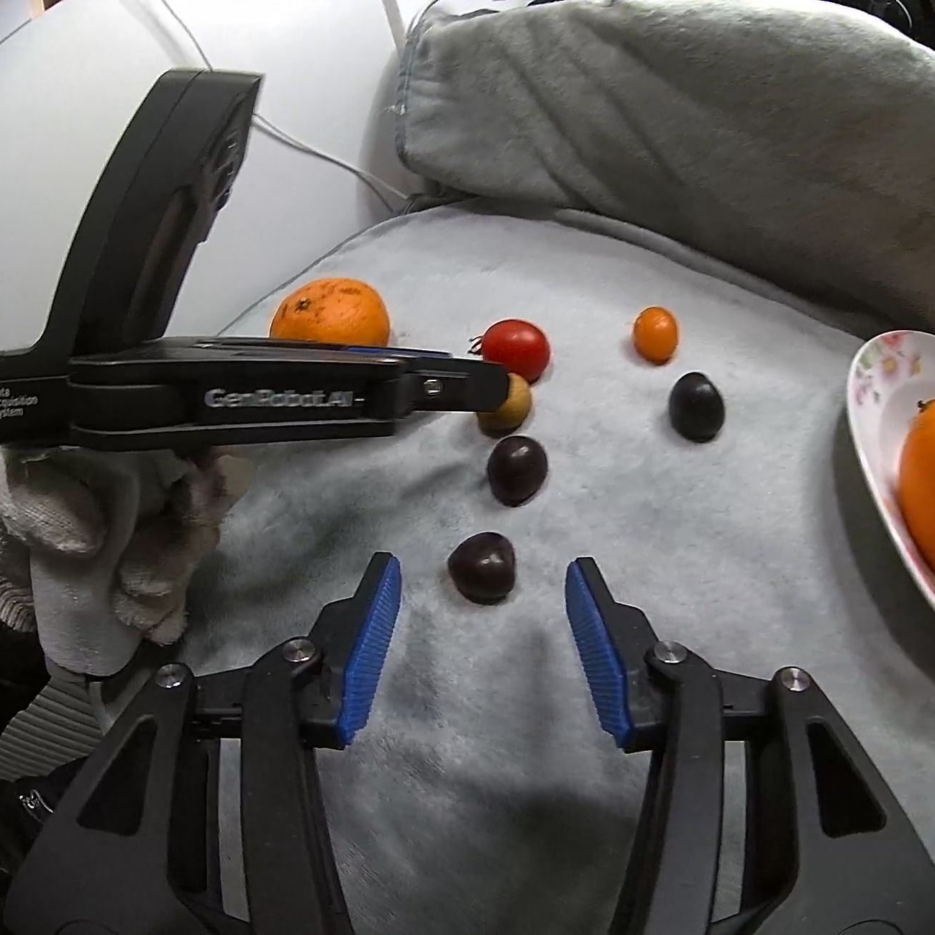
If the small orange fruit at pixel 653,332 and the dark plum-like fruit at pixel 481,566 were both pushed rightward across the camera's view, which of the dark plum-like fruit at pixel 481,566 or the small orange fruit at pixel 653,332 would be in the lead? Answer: The small orange fruit
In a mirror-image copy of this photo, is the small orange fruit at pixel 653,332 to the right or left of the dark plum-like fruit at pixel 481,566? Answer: Left
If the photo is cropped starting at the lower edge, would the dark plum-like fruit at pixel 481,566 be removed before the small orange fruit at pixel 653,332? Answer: Yes
